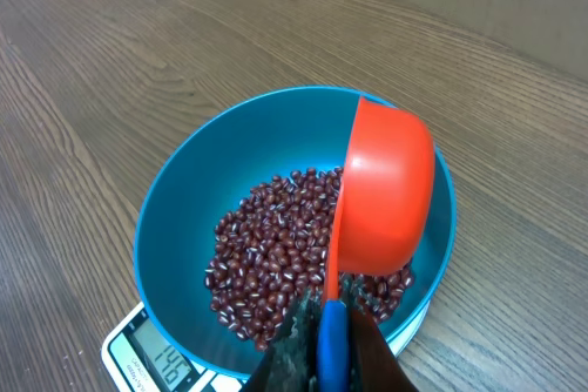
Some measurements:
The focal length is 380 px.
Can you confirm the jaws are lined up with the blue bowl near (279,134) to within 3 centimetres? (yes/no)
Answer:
No.
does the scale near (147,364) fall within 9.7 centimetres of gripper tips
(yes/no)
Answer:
No.
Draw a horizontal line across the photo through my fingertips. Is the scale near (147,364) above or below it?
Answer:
Below.
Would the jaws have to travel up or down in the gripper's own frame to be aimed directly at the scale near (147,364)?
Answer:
Down.
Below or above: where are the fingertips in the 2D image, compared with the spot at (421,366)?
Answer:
Above.
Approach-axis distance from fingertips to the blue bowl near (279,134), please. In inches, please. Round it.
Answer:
7 inches.
